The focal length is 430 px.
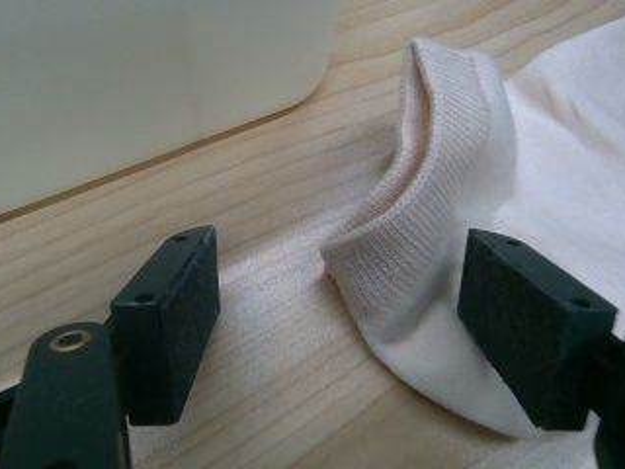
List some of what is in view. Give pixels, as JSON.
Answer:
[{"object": "pale pink fabric sock", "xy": [508, 225]}]

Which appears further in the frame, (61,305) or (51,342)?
(61,305)

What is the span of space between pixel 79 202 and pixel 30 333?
0.125 feet

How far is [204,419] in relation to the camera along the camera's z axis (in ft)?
0.304

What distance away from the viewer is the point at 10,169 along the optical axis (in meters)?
0.099

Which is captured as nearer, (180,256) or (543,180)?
(180,256)

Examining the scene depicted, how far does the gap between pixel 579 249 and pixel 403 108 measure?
0.054 metres

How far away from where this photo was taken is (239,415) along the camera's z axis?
0.094 m

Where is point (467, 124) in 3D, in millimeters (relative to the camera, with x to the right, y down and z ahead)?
(36, -25, 99)

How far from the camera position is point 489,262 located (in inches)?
3.32

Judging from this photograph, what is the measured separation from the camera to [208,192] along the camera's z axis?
0.406ft

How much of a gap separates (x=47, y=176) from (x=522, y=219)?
121 mm

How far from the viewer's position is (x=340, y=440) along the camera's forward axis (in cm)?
9.3

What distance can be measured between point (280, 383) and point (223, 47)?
0.083 m

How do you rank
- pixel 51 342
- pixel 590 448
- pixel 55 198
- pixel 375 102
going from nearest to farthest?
1. pixel 51 342
2. pixel 590 448
3. pixel 55 198
4. pixel 375 102

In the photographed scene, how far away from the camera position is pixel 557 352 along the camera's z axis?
0.067 metres

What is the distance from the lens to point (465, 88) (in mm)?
101

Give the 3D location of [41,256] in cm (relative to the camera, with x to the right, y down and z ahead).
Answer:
(-7.1, 0.6, 10.9)
